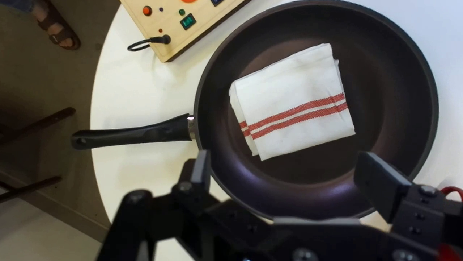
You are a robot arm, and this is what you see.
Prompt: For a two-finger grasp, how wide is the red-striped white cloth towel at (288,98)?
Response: I'd say 15.3 cm.

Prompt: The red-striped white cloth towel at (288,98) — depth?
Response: The red-striped white cloth towel at (288,98) sits about 37.6 cm away.

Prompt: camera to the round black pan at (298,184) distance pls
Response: Depth: 43.4 cm.

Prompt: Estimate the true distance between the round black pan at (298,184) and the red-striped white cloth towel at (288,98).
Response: Estimated: 14.8 cm.

